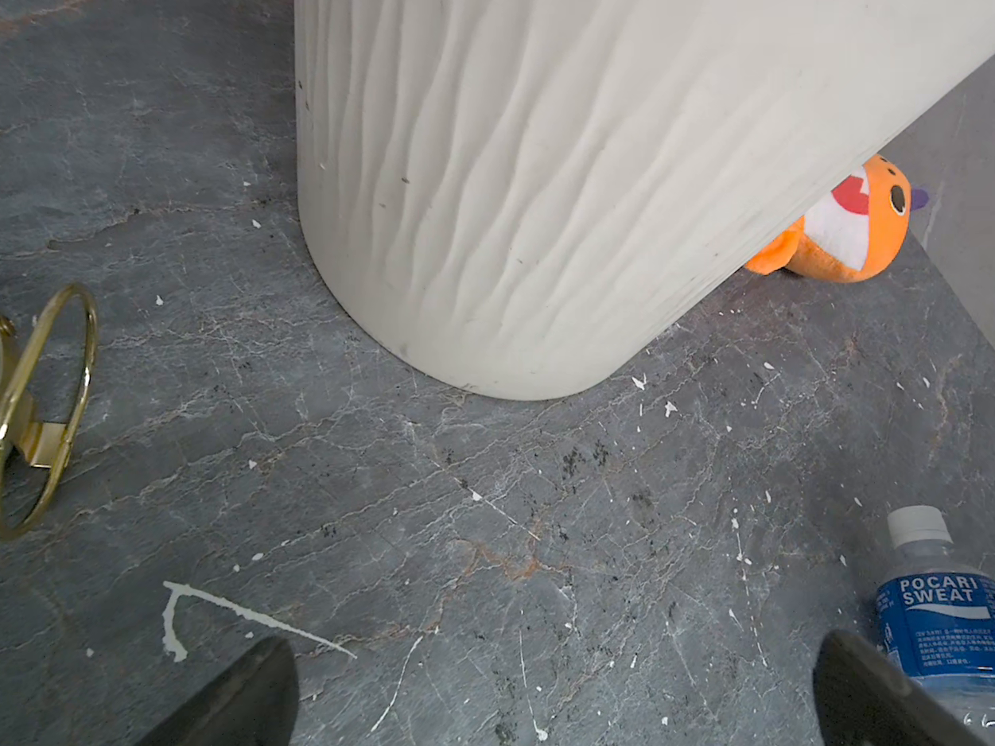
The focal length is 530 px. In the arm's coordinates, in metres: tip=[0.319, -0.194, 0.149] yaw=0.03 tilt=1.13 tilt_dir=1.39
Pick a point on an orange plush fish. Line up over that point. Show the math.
Orange plush fish: pixel (842, 242)
Going straight down, the gripper lands at: (401, 730)
Gap right in the picture ~ 0.268 m
Gap up in the picture ~ 0.290 m
Picture right, in the arm's axes = (cos(yaw), sin(yaw)) = (cos(0.03), sin(0.03)) = (1.000, 0.030)
Picture up, in the arm's axes = (-sin(yaw), cos(yaw)) = (-0.030, 1.000)
Move = gap right * picture right + gap up * picture up = 0.268 * (1.000, 0.030) + 0.290 * (-0.030, 1.000) = (0.259, 0.298) m
New position = tip + move = (0.319, -0.194) + (0.259, 0.298) = (0.578, 0.104) m
Length of the move = sqrt(0.259**2 + 0.298**2) = 0.395 m
Lined up before the move (within 0.02 m)? 0.395 >= 0.02, so no
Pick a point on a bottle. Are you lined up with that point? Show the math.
Bottle: pixel (949, 629)
Going straight down, the gripper lands at: (401, 730)
Gap right in the picture ~ 0.267 m
Gap up in the picture ~ 0.043 m
Picture right, in the arm's axes = (cos(yaw), sin(yaw)) = (cos(0.03), sin(0.03)) = (1.000, 0.030)
Picture up, in the arm's axes = (-sin(yaw), cos(yaw)) = (-0.030, 1.000)
Move = gap right * picture right + gap up * picture up = 0.267 * (1.000, 0.030) + 0.043 * (-0.030, 1.000) = (0.266, 0.051) m
New position = tip + move = (0.319, -0.194) + (0.266, 0.051) = (0.585, -0.143) m
Length of the move = sqrt(0.266**2 + 0.051**2) = 0.271 m
Lined up (within 0.02 m)? 0.271 >= 0.02, so no
